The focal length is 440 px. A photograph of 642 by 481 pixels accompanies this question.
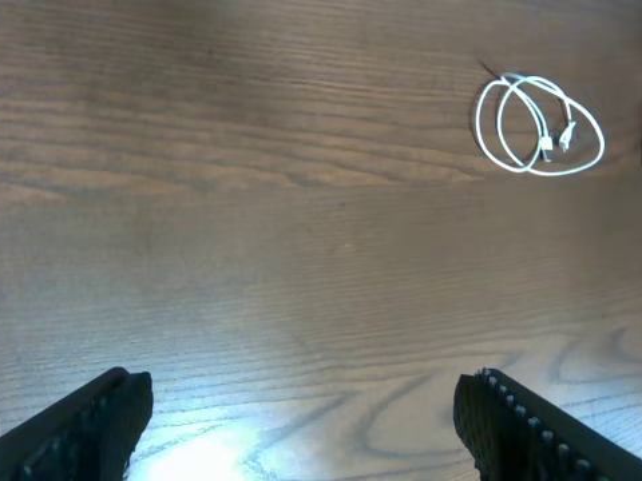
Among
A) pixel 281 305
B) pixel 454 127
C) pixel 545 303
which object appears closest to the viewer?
pixel 281 305

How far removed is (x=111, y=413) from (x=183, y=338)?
10.15 inches

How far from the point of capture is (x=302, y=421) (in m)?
0.360

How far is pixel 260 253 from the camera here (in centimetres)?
35.1

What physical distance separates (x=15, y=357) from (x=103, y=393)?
0.885 ft

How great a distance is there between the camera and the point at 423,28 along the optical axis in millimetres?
422

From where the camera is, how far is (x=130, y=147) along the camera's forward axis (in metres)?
0.316

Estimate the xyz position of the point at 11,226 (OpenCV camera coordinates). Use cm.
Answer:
(-21.0, -1.0, 28.5)

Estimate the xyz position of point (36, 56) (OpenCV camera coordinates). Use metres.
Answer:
(-0.199, -0.129, 0.295)

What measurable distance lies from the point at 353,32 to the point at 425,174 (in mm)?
145

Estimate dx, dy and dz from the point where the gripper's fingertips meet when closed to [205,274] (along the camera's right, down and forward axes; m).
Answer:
(-0.086, -0.007, 0.239)

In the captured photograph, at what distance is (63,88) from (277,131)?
16.0 centimetres

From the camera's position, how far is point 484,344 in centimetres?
43.6

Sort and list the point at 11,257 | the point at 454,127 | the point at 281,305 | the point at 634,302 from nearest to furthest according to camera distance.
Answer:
the point at 11,257 → the point at 281,305 → the point at 454,127 → the point at 634,302

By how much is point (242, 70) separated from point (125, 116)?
0.330 ft

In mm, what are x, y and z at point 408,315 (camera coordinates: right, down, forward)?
(80, 70, 403)

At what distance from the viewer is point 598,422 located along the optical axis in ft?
1.618

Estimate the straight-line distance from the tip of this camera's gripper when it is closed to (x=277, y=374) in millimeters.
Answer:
271

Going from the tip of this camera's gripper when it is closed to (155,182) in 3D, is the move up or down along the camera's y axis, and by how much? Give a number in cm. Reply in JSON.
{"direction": "up", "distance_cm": 7.8}

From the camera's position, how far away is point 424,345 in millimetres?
408

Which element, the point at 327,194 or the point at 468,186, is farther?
the point at 468,186

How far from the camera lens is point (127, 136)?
0.316 m

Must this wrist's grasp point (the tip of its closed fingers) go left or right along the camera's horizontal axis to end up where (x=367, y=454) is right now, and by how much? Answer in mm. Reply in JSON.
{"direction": "right", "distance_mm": 44}

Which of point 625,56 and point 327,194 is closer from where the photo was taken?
point 327,194

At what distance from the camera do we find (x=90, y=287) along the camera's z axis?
0.302 metres

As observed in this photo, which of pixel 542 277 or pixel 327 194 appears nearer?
pixel 327 194
